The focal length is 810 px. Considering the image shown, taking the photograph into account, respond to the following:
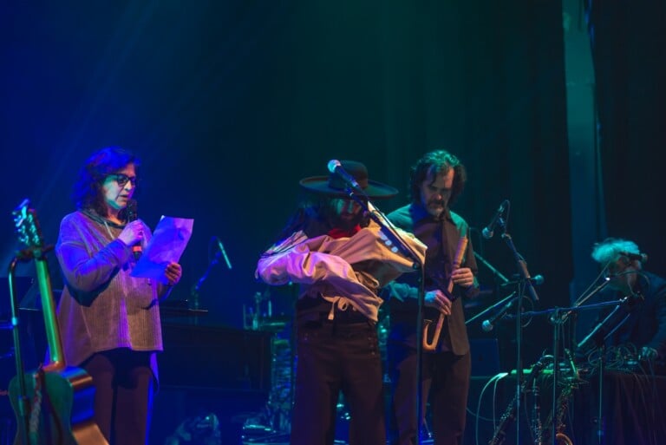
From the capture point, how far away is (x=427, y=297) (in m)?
3.96

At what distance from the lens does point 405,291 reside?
4031 mm

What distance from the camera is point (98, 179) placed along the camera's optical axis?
3.75m

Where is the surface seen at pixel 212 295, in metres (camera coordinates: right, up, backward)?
(-1.48, -0.90, -9.96)

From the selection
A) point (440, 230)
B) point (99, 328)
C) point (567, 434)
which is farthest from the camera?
point (567, 434)

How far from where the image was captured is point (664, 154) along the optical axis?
7000 mm

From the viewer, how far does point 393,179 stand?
8953 mm

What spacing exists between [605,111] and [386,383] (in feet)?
11.1

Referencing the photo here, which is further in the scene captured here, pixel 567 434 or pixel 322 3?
pixel 322 3

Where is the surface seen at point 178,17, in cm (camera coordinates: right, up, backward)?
(-158, 209, -823)

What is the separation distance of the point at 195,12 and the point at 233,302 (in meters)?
3.58

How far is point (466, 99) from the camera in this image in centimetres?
812

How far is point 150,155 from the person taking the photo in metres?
8.36

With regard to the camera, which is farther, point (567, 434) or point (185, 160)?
point (185, 160)

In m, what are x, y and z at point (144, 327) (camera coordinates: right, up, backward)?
(-0.85, -0.47, -3.64)

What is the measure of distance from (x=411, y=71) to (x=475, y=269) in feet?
16.7

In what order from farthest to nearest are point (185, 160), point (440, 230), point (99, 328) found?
point (185, 160), point (440, 230), point (99, 328)

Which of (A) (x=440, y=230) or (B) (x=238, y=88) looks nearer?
(A) (x=440, y=230)

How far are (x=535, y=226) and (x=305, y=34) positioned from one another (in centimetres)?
379

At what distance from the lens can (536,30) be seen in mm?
7805

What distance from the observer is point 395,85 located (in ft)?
30.2

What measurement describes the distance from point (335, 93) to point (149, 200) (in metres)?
2.60

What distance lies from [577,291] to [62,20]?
5.41m
